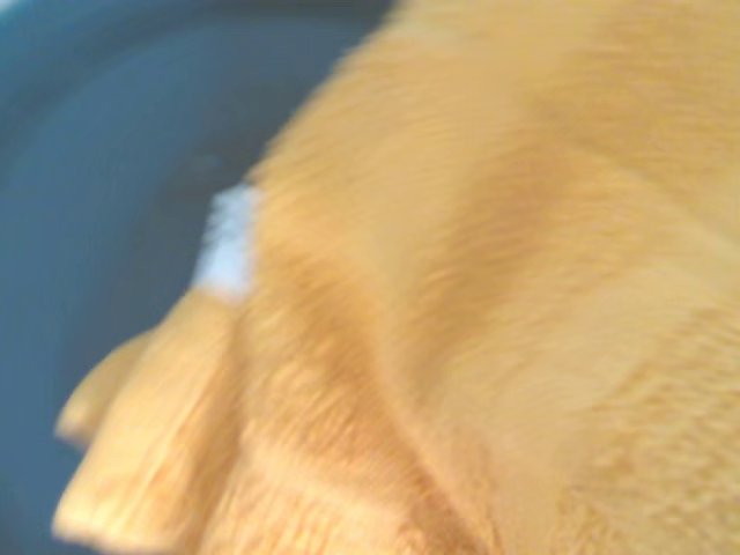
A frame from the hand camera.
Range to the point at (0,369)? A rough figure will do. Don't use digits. Sixteen centimetres.
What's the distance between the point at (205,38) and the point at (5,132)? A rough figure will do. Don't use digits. Five centimetres.
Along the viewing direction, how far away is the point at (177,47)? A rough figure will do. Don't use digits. Eighteen centimetres.
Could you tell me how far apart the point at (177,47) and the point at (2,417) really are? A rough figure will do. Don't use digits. Ten centimetres.
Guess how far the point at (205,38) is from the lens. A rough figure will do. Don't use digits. Eighteen centimetres.
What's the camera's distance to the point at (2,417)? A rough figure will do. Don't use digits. Sixteen centimetres.
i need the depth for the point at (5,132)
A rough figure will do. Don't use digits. Seventeen centimetres.
